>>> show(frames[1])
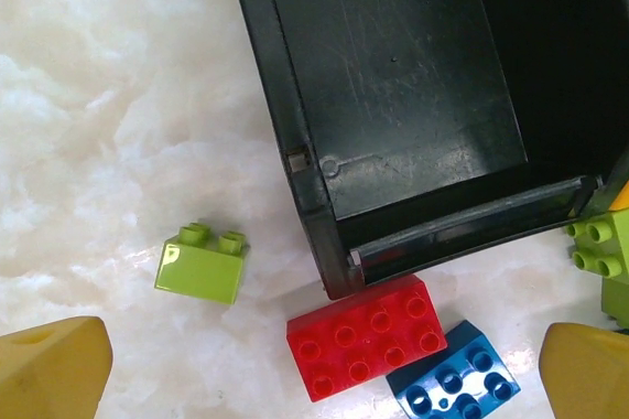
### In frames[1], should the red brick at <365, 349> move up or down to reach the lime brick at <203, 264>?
up

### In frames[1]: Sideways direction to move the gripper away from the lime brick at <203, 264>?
right

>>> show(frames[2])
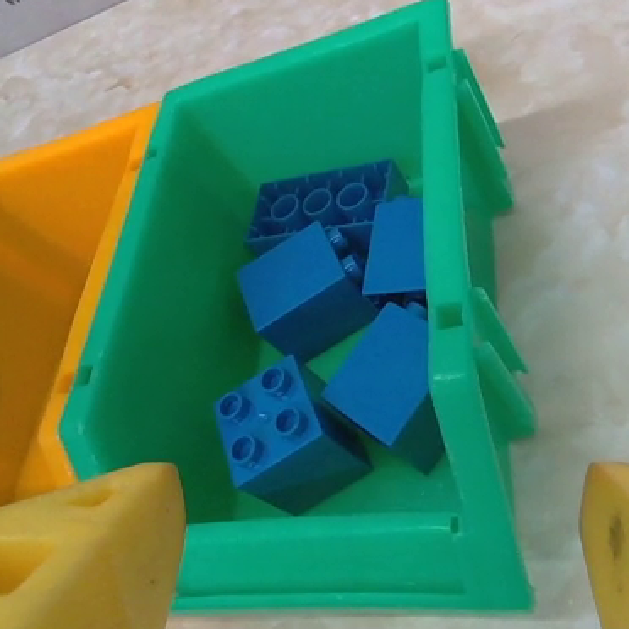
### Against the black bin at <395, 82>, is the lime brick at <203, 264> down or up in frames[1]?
down

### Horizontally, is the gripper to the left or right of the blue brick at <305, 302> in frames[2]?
right

